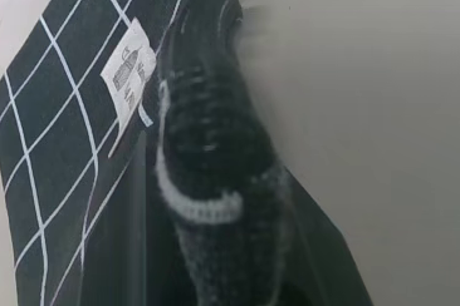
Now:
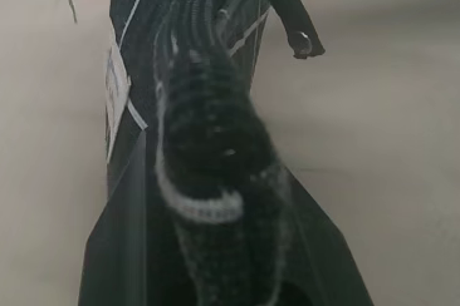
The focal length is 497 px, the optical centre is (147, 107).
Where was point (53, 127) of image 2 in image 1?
out of view
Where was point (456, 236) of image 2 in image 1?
out of view
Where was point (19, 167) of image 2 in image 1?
[30, 23]
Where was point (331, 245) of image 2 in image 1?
on the gripper
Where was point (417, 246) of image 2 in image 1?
out of view
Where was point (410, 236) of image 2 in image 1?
out of view
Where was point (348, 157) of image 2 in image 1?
out of view
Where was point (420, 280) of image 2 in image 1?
out of view
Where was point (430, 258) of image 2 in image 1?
out of view
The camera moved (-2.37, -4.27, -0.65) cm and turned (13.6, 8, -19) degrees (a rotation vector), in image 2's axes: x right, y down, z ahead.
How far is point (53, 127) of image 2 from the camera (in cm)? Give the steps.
Same point in image 1: out of view, so can't triangulate
Depth ≈ 31.0 cm
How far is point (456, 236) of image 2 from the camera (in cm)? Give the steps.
Same point in image 1: out of view, so can't triangulate
Depth ≈ 16.2 cm
